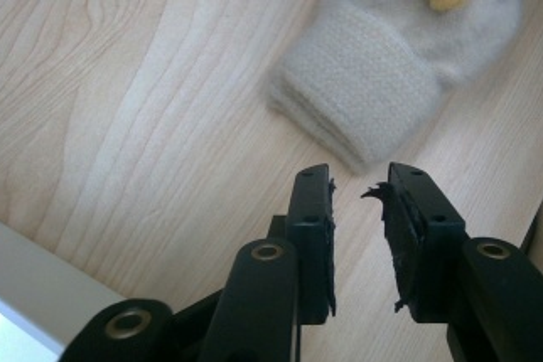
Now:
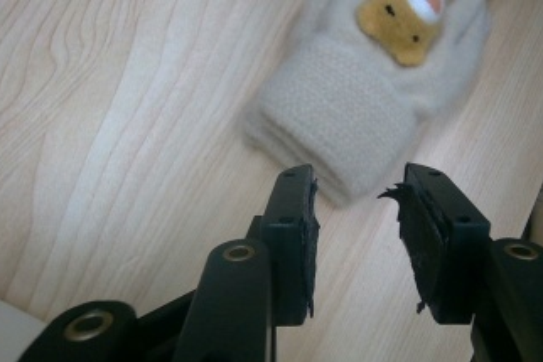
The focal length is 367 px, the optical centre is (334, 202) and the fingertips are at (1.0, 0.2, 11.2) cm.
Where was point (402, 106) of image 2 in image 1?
[423, 74]
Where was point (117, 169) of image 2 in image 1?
[144, 125]
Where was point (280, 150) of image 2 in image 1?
[303, 114]
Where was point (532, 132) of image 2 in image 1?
out of view
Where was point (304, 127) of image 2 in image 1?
[319, 93]
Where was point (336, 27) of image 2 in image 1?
out of view
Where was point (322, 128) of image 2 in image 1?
[336, 96]
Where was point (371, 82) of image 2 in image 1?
[390, 49]
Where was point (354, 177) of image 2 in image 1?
[367, 145]
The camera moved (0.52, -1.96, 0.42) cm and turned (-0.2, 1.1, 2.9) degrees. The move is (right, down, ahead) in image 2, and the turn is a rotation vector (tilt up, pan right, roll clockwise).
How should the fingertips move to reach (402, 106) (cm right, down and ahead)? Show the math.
In image 1: (423, 74)
Lens distortion: small
Corrected for the turn = (423, 74) rotated by (0.2, -1.1, -2.9) degrees = (409, 69)
Disparity in y = 69 − 106 = -37 px
Pixels from centre = 69 − 202 = -133 px
Depth = (focal length × move down − pixels from centre × move ahead) ÷ disparity = (367 × (-1.96) − (-133) × 0.42) ÷ (-37) = (-719.32 − (-55.86)) ÷ (-37) = -663.46 ÷ (-37) = 17.9 cm
Right of the camera = (x − centre x) × depth ÷ focal length = (402 − 334) × 17.9 ÷ 367 = 3.3 cm
Down from the camera = (y − centre y) × depth ÷ focal length = (106 − 202) × 17.9 ÷ 367 = -4.7 cm
Offset = (right, down, depth) − fingertips = (3.3, -4.7, 17.9) − (1.0, 0.2, 11.2) = (2.3, -4.9, 6.7) cm
Is that point where the fingertips would close? no
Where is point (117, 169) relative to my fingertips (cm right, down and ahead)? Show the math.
In image 1: (144, 125)
Lens distortion: small
Corrected for the turn = (144, 125) rotated by (0.2, -1.1, -2.9) degrees = (131, 133)
Disparity in y = 133 − 169 = -36 px
Pixels from centre = 133 − 202 = -69 px
Depth = (focal length × move down − pixels from centre × move ahead) ÷ disparity = (367 × (-1.96) − (-69) × 0.42) ÷ (-36) = (-719.32 − (-28.98)) ÷ (-36) = -690.34 ÷ (-36) = 19.2 cm
Right of the camera = (x − centre x) × depth ÷ focal length = (117 − 334) × 19.2 ÷ 367 = -11.4 cm
Down from the camera = (y − centre y) × depth ÷ focal length = (169 − 202) × 19.2 ÷ 367 = -1.7 cm
Offset = (right, down, depth) − fingertips = (-11.4, -1.7, 19.2) − (1.0, 0.2, 11.2) = (-12.4, -1.9, 8.0) cm
Is that point where the fingertips would close? no
